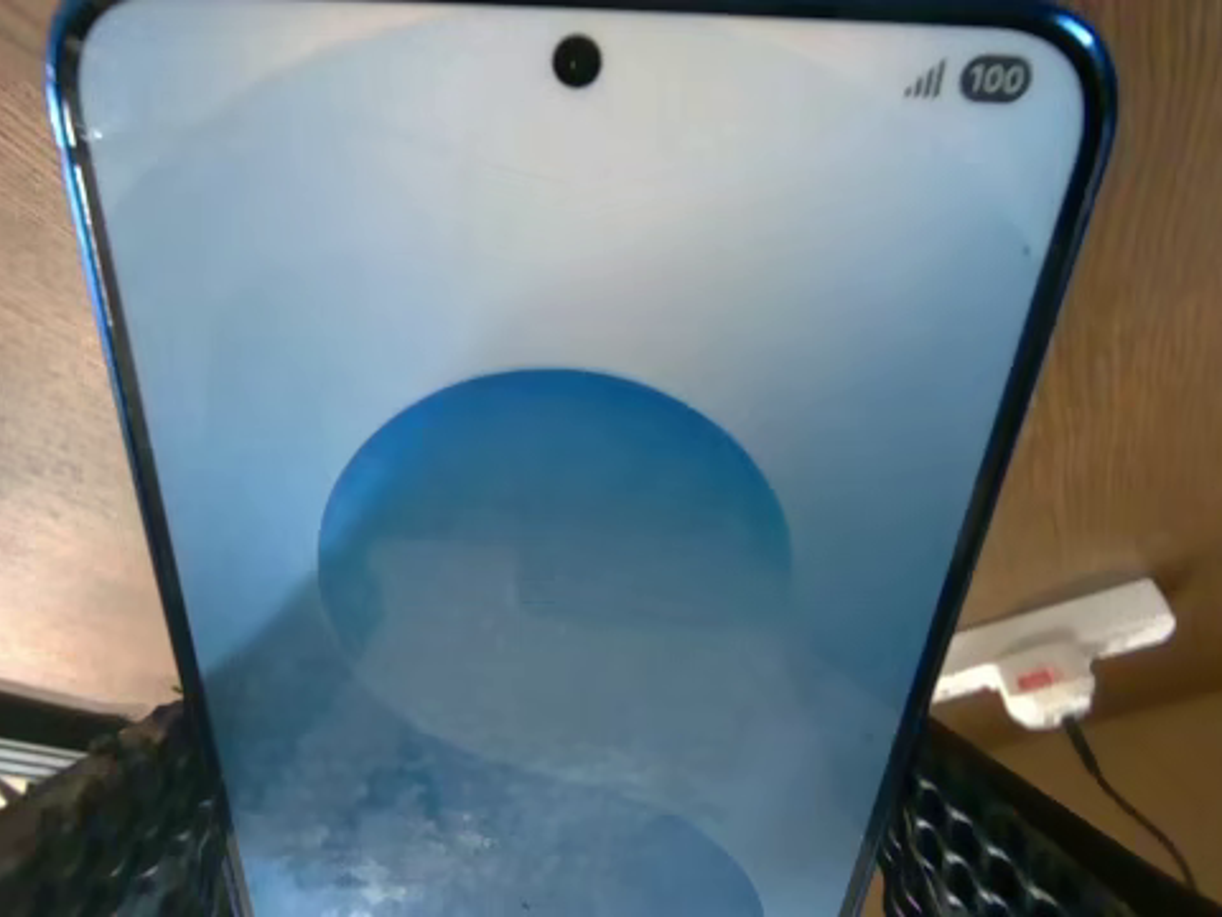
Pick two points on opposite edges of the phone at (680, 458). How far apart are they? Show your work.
Actual size ~ 7.6 cm
Endpoints: (131, 458), (1006, 458)
Size in pixels = 1006 - 131 = 875 px
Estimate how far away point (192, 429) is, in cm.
7.1
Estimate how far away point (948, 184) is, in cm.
6.1
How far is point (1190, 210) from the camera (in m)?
0.239
